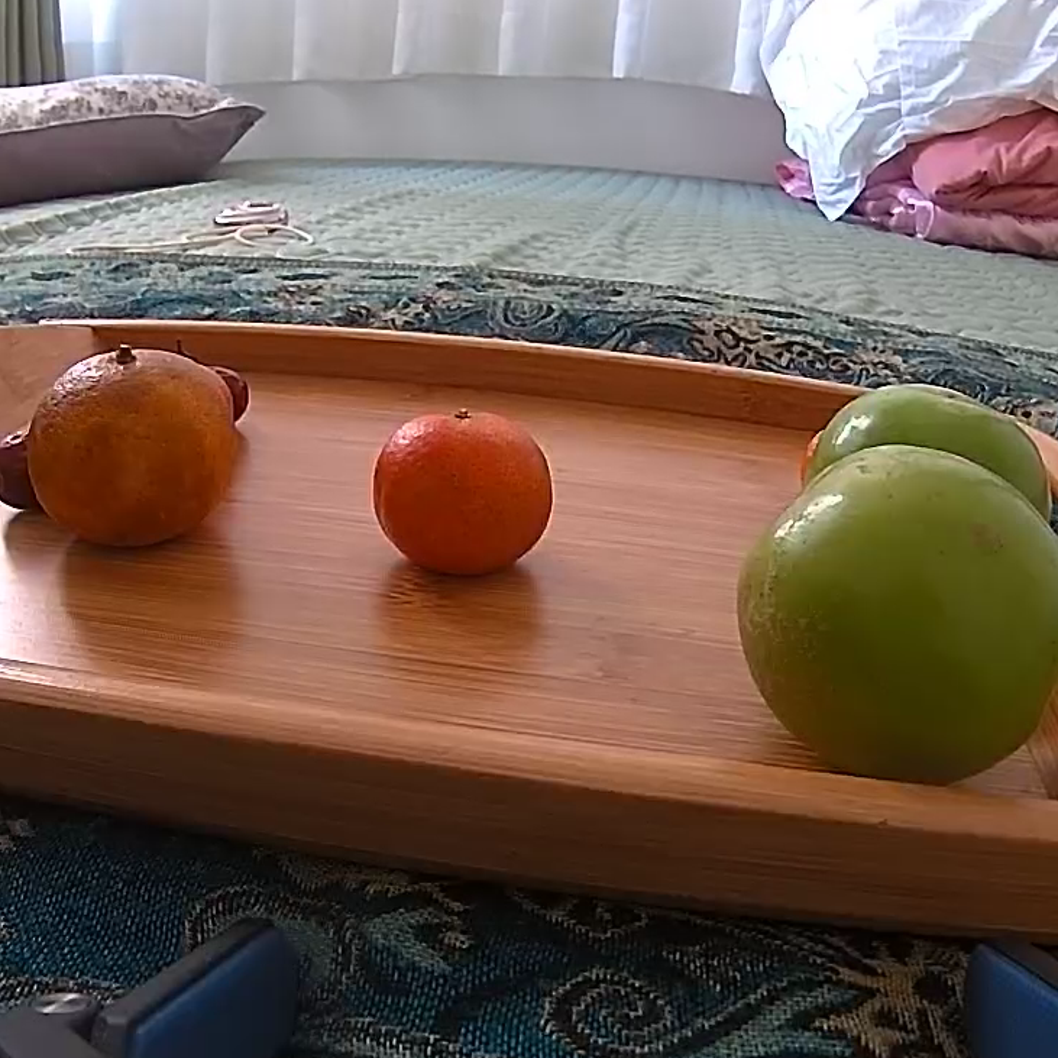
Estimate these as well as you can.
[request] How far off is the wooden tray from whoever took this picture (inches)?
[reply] Estimated at 8.1 in.
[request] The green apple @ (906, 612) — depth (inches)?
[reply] 6.4 in from the camera.
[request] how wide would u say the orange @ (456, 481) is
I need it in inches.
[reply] Maybe 1.6 in.
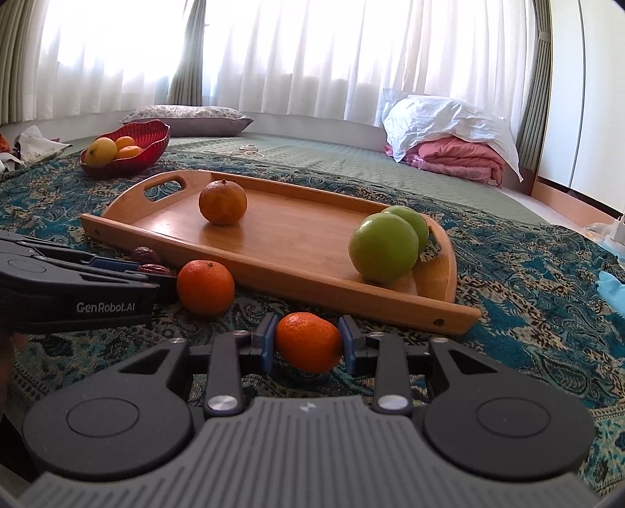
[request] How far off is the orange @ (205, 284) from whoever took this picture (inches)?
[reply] Estimated at 6.8 in.
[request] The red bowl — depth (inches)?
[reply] 23.3 in from the camera.
